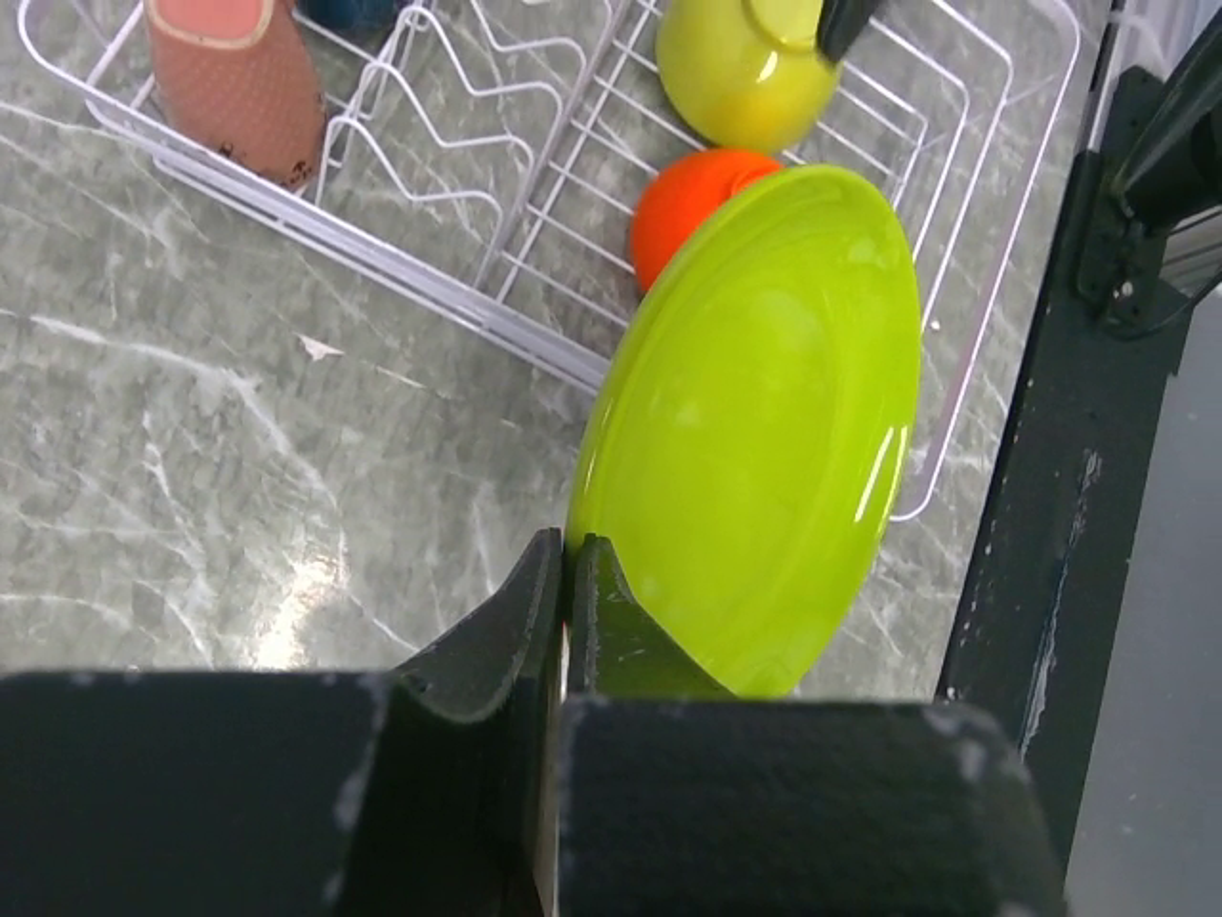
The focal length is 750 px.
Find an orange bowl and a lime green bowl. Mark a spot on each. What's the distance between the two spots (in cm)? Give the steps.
Orange bowl: at (684, 195), depth: about 38.4 cm
Lime green bowl: at (745, 447), depth: about 20.1 cm
Offset in the image plane: about 13.3 cm
Depth offset = 38.4 - 20.1 = 18.3 cm
Total distance = sqrt(offset in the image plane^2 + depth offset^2) = sqrt(13.3^2 + 18.3^2) = 22.6 cm
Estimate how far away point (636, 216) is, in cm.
40.8
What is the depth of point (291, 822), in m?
0.030
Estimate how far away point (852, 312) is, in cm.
21.1
